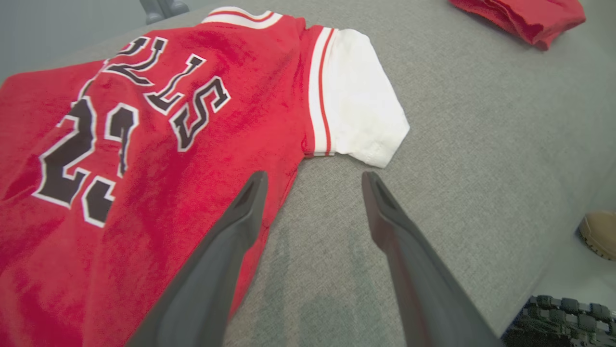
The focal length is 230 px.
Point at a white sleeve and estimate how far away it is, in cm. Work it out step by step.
Pixel: (366, 119)
Edge pixels: (323, 103), (394, 93)
Apparent size = √((394 - 323)² + (103 - 93)²) = 72 px
Physical size ≈ 6.6 cm
Depth = focal length · physical size / apparent size = 230 · 6.6 / 72 = 21.1 cm
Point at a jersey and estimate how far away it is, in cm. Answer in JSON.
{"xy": [142, 131], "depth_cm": 13.5}
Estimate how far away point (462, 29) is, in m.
0.302
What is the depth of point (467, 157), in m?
0.208
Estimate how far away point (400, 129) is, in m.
0.190
